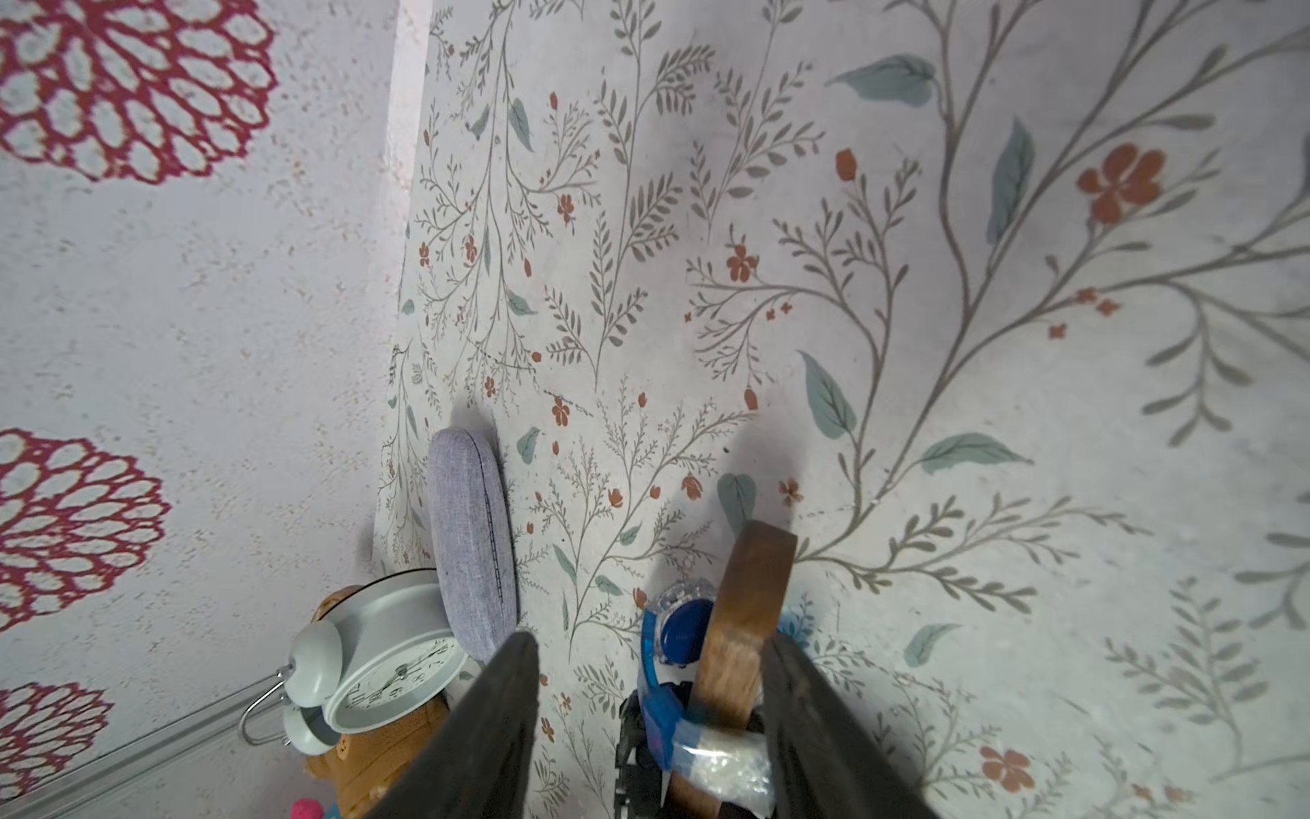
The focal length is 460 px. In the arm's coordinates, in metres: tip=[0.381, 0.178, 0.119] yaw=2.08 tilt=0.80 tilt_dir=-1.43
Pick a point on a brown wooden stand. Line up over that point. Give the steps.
Brown wooden stand: pixel (752, 590)
Where the gripper would land: (849, 506)
Error right in the image: about -0.008 m
Error up in the image: about -0.012 m
Image right, in the arm's axes = (cos(yaw), sin(yaw)) = (cos(2.08), sin(2.08)) = (-0.487, 0.873)
Image up, in the arm's axes = (-sin(yaw), cos(yaw)) = (-0.873, -0.487)
Move = error right * image right + error up * image up = -0.008 * (-0.487, 0.873) + (-0.012) * (-0.873, -0.487) = (0.014, -0.001) m
New position = tip + move = (0.381, 0.178) + (0.014, -0.001) = (0.395, 0.177) m
Distance to move = sqrt(0.014^2 + (-0.001)^2) = 0.014 m
Lined up before the move (within 0.02 m)? 0.014 < 0.02, so yes
